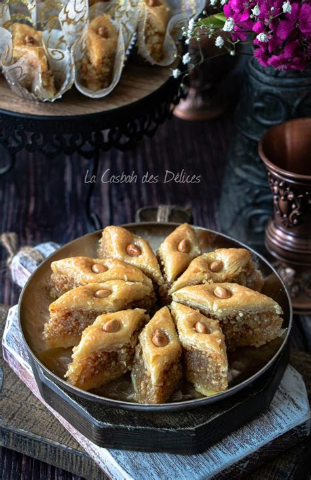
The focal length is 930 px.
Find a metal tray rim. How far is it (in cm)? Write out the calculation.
Location: (173, 404)
Edge pixels: (33, 361), (289, 327)
Apparent size = √((289 − 33)² + (361 − 327)²) = 258 px
True size ≈ 18.3 cm
Distance from the camera = focal length × true size / apparent size = 930 × 18.3 / 258 = 66.0 cm
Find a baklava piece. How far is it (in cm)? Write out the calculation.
Location: (236, 312)
Edge pixels: (180, 289), (282, 331)
Apparent size = √((282 − 180)² + (331 − 289)²) = 110 px
True size ≈ 8.4 cm
Distance from the camera = focal length × true size / apparent size = 930 × 8.4 / 110 = 71.0 cm
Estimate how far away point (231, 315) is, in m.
0.692
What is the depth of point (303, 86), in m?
0.903
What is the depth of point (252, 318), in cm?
70.1
